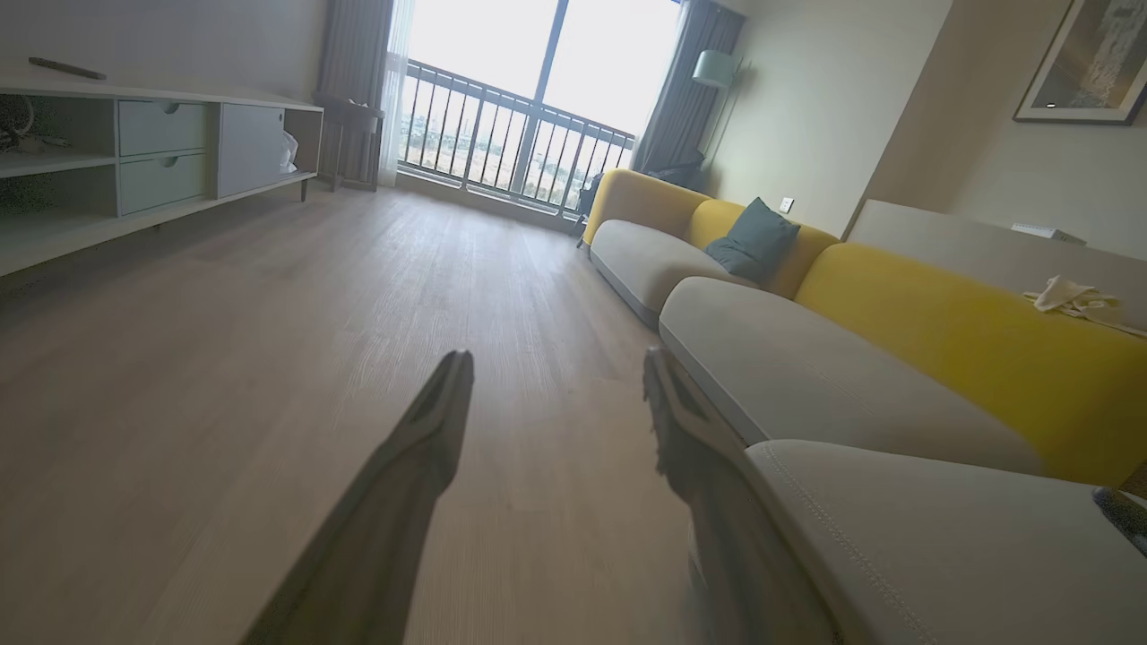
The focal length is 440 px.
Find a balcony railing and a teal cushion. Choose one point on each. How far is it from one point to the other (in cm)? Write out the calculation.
Balcony railing: at (504, 144), depth ≈ 345.8 cm
Teal cushion: at (750, 252), depth ≈ 200.1 cm
Difference across the image ≈ 169.7 cm
Depth difference = 345.8 − 200.1 = 145.7 cm
Distance = √(difference across the image² + depth difference²) = √(169.7² + 145.7²) = 223.7 cm
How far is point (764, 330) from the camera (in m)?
1.297
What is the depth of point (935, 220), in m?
1.612
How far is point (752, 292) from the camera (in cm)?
164.4
